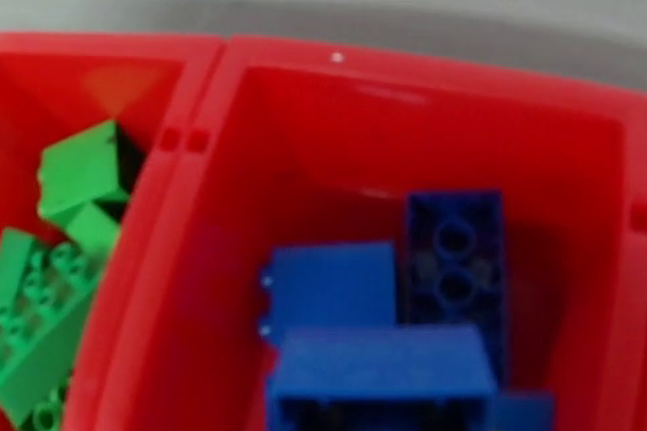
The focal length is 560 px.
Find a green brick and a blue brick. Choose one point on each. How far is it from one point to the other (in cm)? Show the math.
Green brick: pixel (22, 356), depth ≈ 14.6 cm
Blue brick: pixel (455, 232), depth ≈ 17.8 cm
Gap across the image ≈ 14.7 cm
Depth gap = 17.8 - 14.6 = 3.2 cm
Total distance = √(gap across the image² + depth gap²) = √(14.7² + 3.2²) = 15.0 cm
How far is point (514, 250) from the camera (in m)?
0.194
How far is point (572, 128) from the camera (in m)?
0.137
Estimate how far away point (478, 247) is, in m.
0.175
